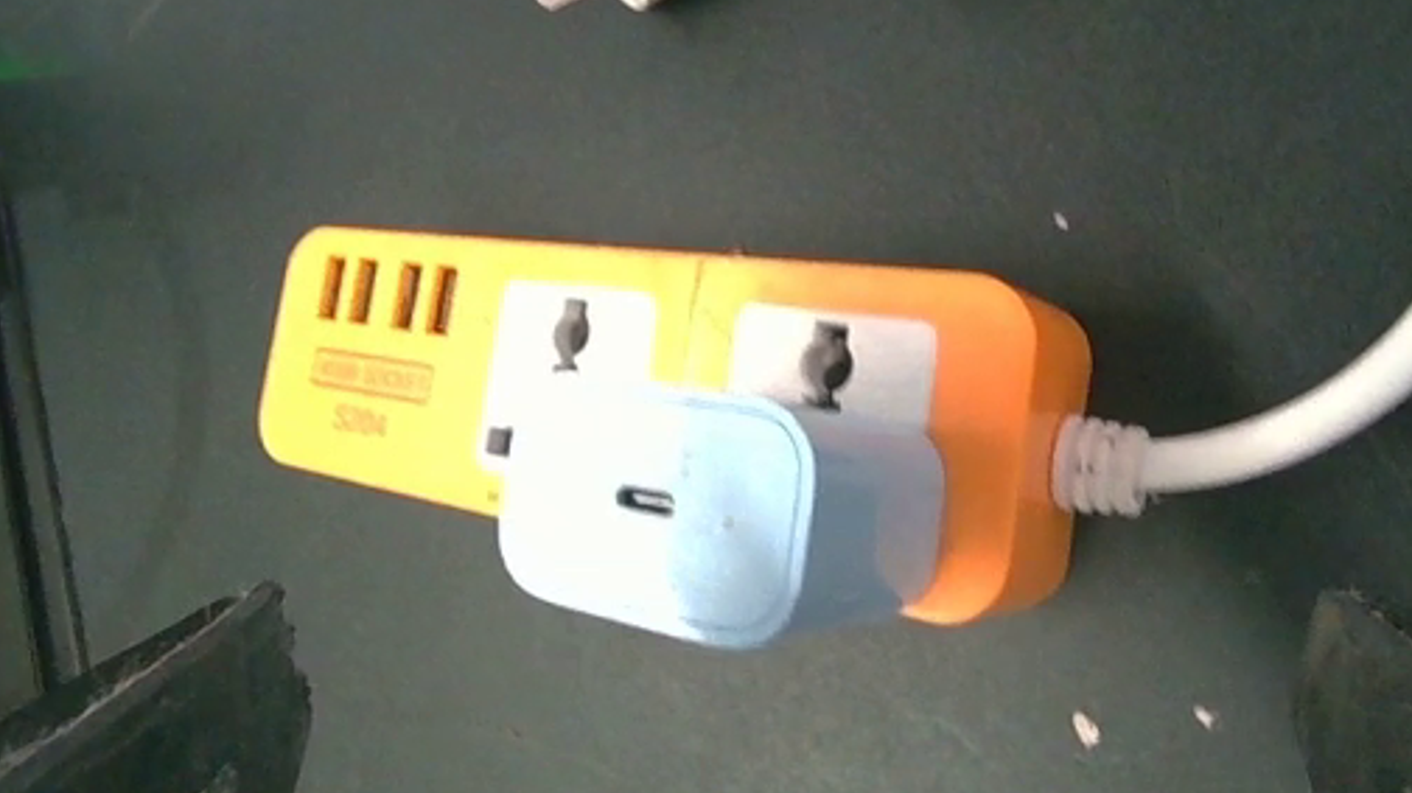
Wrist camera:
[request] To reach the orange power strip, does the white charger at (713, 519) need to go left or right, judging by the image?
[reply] Left
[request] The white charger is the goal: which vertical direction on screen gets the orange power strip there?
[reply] Down
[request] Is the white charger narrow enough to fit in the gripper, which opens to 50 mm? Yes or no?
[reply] Yes
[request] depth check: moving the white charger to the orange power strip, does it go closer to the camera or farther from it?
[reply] Farther
